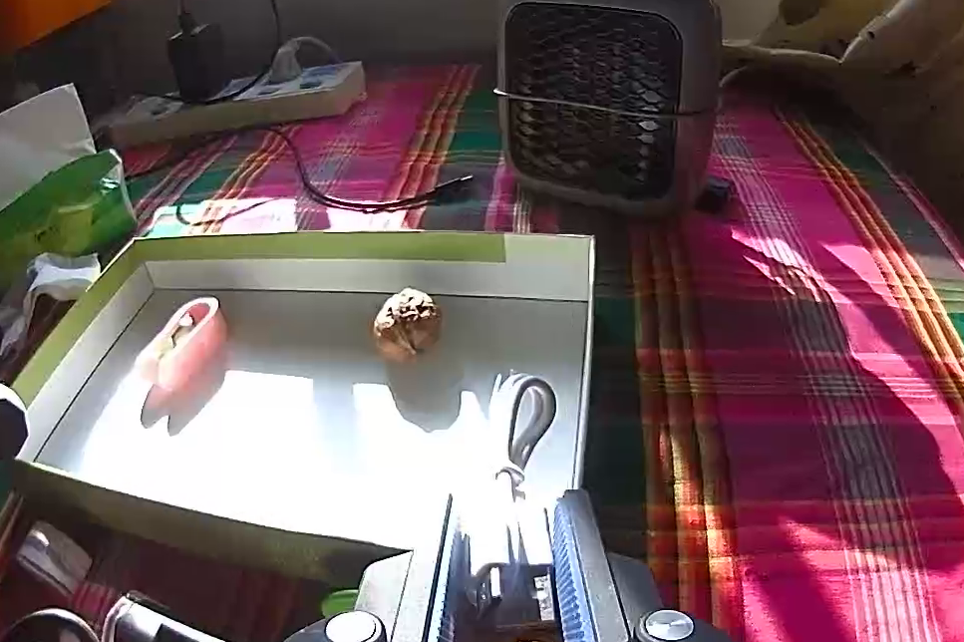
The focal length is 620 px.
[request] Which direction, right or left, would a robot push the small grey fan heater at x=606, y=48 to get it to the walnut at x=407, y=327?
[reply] left
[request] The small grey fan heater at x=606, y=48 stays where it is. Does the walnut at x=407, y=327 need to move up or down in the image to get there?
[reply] up
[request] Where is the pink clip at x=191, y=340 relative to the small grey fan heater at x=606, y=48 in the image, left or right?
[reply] left
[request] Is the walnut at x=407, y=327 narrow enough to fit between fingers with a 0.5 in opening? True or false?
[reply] false
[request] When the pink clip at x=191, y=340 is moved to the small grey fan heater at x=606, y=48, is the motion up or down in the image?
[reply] up
